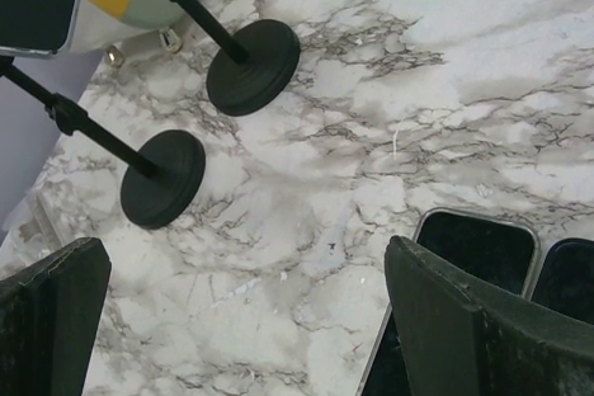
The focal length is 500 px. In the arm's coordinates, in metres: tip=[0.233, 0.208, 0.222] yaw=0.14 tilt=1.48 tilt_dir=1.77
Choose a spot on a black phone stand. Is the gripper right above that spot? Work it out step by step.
Black phone stand: pixel (161, 182)
Going straight down, the gripper lands at: (456, 378)
Offset right in the image ≈ -0.242 m
Offset up in the image ≈ 0.222 m
Image right, in the arm's axes = (cos(yaw), sin(yaw)) = (cos(0.14), sin(0.14)) = (0.990, 0.140)
Image up, in the arm's axes = (-sin(yaw), cos(yaw)) = (-0.140, 0.990)
Move = offset right × image right + offset up × image up = -0.242 × (0.990, 0.140) + 0.222 × (-0.140, 0.990) = (-0.271, 0.186) m
Target = tip + move = (0.233, 0.208) + (-0.271, 0.186) = (-0.038, 0.394) m
Distance to move = √((-0.271)² + 0.186²) = 0.329 m
Lined up (within 0.02 m)? 0.329 ≥ 0.02, so no
